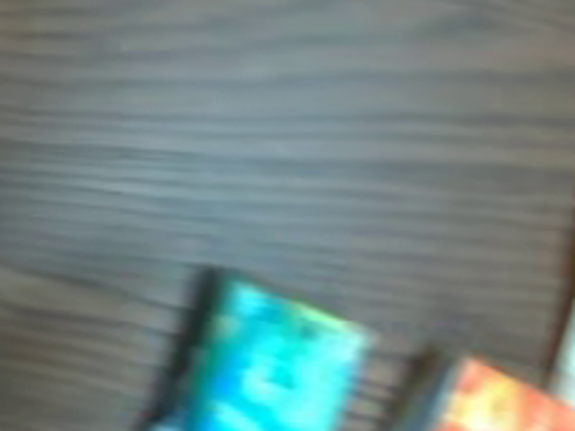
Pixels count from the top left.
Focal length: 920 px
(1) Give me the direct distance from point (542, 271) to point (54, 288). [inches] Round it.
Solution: 7
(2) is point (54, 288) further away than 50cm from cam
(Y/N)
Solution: N
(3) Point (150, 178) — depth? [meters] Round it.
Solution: 0.31
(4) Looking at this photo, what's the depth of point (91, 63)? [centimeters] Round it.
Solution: 30
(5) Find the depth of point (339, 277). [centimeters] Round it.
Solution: 33
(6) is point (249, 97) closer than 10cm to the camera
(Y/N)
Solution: N
